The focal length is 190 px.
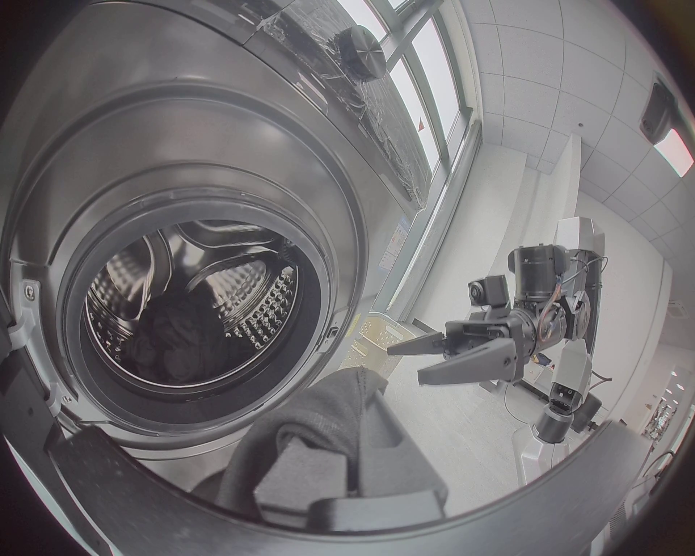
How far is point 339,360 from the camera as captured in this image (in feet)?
1.314

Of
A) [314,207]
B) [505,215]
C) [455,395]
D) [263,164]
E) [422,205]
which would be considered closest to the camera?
[263,164]

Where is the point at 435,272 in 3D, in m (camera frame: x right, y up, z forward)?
(1.073, 0.064, 2.162)

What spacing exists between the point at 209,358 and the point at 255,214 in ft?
1.022

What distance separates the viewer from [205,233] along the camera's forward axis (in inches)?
13.06

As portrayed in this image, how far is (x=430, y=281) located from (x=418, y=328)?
625 millimetres

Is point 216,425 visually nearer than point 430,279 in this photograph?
Yes

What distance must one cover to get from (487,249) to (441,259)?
571mm

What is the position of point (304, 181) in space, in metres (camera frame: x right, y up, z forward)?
(-0.040, 0.089, 0.162)

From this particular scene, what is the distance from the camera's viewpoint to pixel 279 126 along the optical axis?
116 millimetres

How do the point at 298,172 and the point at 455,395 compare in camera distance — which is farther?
the point at 455,395

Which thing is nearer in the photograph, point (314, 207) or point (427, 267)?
point (314, 207)

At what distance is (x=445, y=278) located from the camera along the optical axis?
2114mm

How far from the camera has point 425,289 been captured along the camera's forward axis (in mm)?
2220

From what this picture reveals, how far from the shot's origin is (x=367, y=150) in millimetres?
182

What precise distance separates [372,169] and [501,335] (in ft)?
0.708

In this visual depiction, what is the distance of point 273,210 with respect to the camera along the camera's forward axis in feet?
0.494

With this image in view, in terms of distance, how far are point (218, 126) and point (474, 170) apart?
8.987 feet

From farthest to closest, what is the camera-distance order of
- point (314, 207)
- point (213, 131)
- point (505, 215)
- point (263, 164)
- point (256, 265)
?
point (505, 215) > point (256, 265) > point (314, 207) > point (263, 164) > point (213, 131)

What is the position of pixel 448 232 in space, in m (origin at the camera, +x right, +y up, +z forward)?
(1.225, 0.548, 2.067)

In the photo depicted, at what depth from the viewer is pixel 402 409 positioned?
82.4cm

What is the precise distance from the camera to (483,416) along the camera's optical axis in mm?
914

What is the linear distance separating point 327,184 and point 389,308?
81.34 inches
